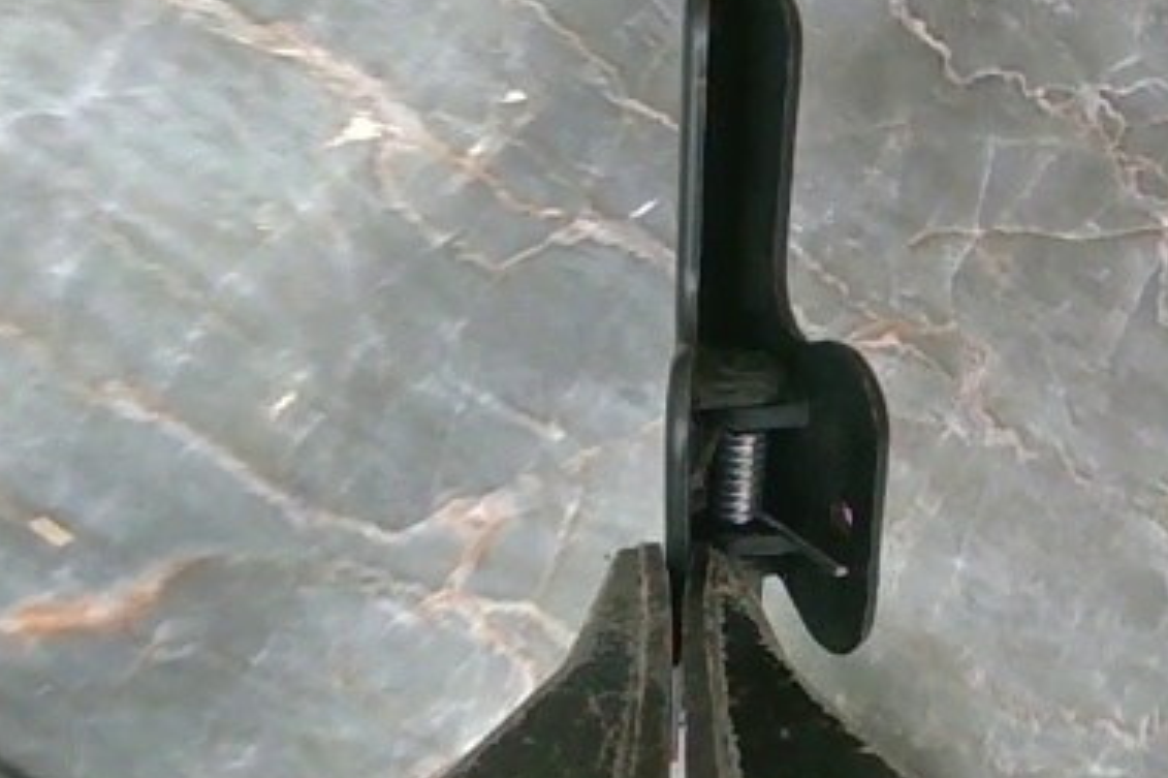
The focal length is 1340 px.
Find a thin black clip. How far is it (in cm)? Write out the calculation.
Pixel: (772, 392)
Endpoints: (770, 571), (796, 14)
Apparent span = √((796 - 770)² + (571 - 14)²) = 558 px
Actual span ≈ 6.0 cm
Distance = focal length · actual span / apparent span = 1340 · 6.0 / 558 = 14.4 cm
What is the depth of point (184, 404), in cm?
23.9
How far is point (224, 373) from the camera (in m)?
0.24
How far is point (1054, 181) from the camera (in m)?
0.23
